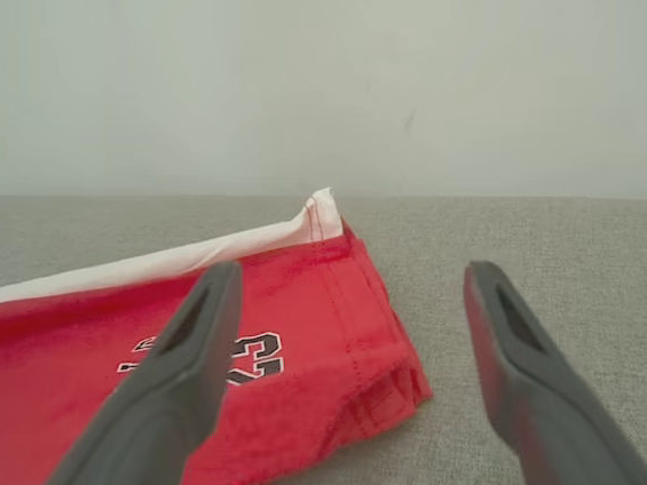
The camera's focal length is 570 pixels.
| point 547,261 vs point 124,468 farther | point 547,261 |
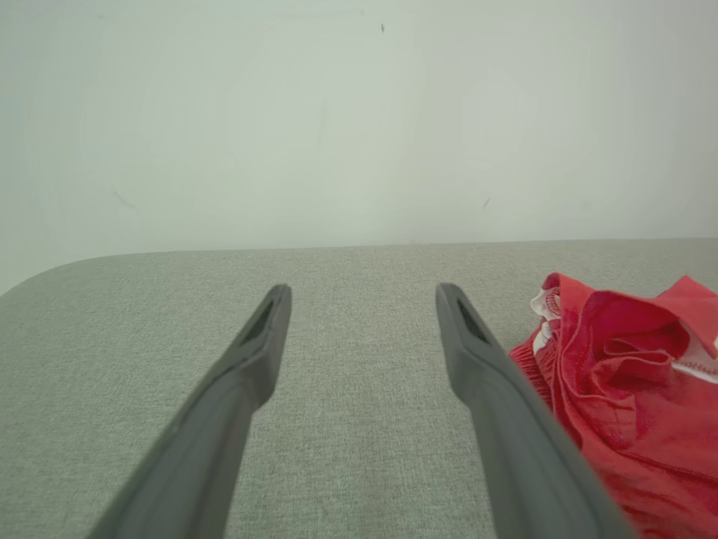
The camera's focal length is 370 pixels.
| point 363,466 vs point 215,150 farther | point 215,150 |
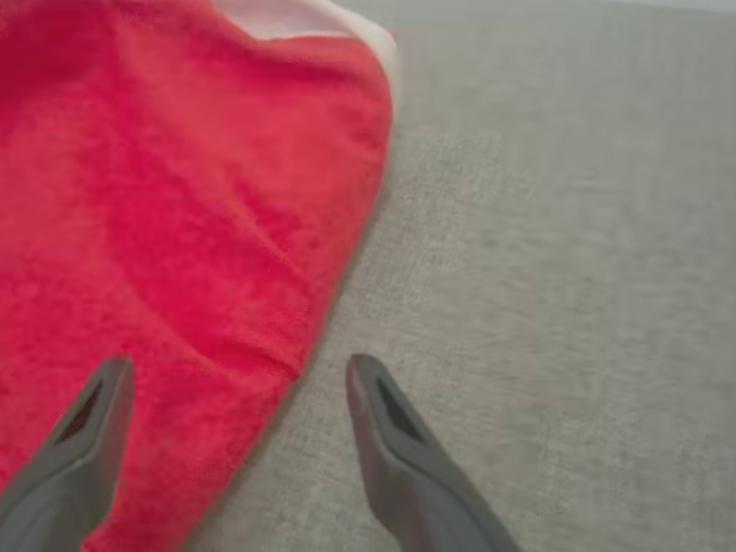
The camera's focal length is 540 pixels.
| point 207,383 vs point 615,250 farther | point 615,250 |
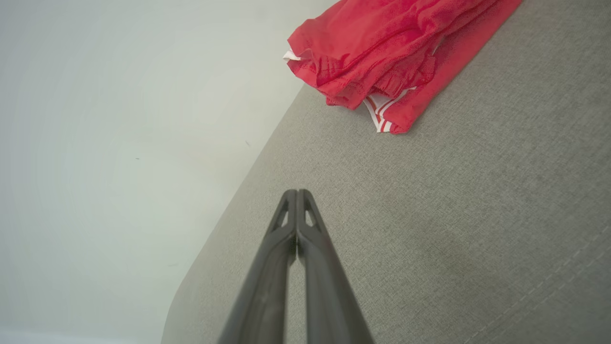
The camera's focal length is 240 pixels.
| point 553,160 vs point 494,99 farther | point 494,99 |
